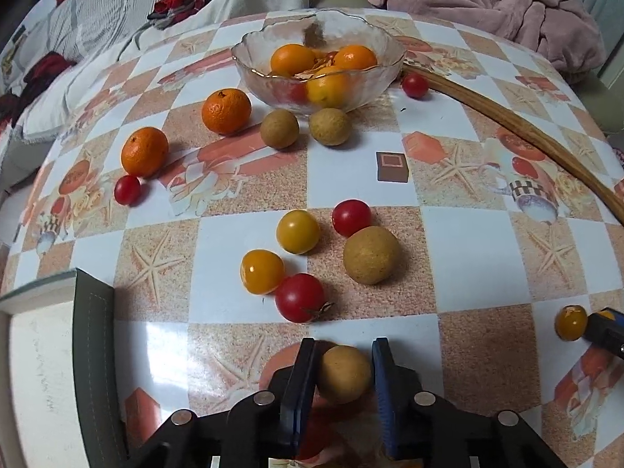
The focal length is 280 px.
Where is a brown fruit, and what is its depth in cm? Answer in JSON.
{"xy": [373, 251], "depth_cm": 12.1}
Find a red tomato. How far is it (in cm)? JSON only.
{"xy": [351, 215], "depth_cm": 13.4}
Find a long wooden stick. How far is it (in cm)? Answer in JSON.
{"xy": [440, 84], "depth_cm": 19.2}
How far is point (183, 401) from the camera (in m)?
0.12
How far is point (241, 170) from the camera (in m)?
0.16
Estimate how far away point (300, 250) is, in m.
0.14
